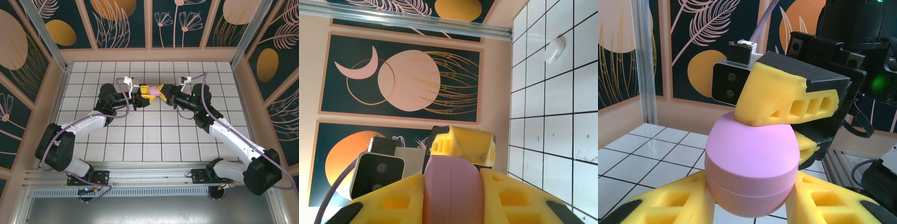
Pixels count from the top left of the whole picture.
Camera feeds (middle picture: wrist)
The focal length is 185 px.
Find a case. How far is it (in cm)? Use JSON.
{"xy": [451, 186], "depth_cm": 7.4}
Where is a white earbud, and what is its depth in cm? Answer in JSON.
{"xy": [554, 49], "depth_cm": 45.9}
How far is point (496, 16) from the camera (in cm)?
72.9
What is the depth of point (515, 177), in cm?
63.5
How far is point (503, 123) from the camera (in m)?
0.777
